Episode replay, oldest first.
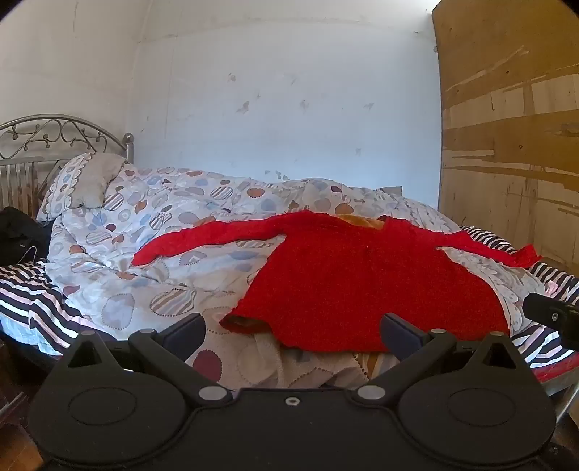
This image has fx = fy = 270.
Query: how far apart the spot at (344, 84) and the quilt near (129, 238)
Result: 5.2 feet
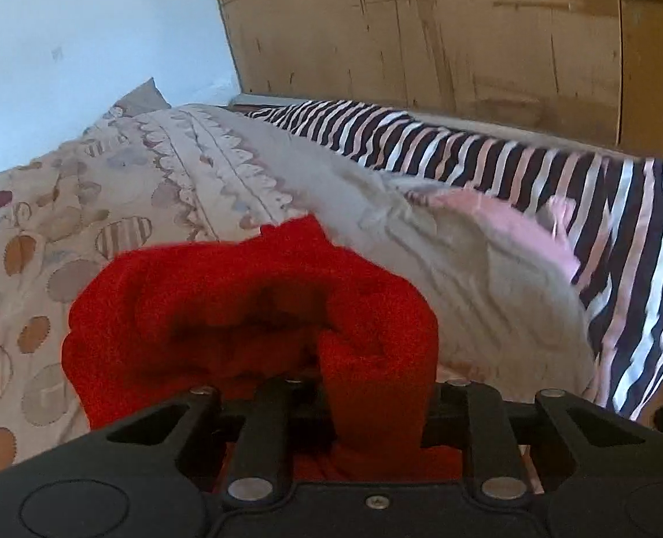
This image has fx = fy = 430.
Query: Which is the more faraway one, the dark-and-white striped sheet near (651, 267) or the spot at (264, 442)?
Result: the dark-and-white striped sheet near (651, 267)
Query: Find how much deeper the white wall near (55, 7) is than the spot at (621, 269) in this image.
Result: 2.2 feet
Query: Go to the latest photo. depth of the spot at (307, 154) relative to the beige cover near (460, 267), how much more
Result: 0.9 feet
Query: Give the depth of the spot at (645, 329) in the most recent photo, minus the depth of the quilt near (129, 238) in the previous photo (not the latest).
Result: -1.5 feet
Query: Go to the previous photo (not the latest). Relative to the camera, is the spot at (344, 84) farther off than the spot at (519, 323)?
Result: yep
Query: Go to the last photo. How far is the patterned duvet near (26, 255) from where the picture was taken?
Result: 1.5 feet
